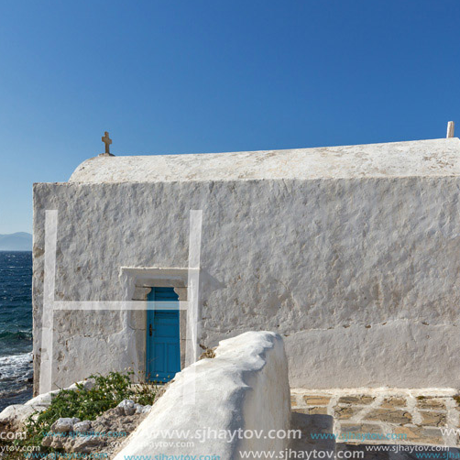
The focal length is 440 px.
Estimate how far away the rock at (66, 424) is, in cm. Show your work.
Opposite edges: (50, 430), (79, 419)
Real size ≈ 24.3 cm
Size in pixels = √((79 − 50)² + (430 − 419)²) = 31 px
Distance from the camera = focal length × real size ÷ size in pixels = 440 × 24.3 ÷ 31 = 344.9 cm
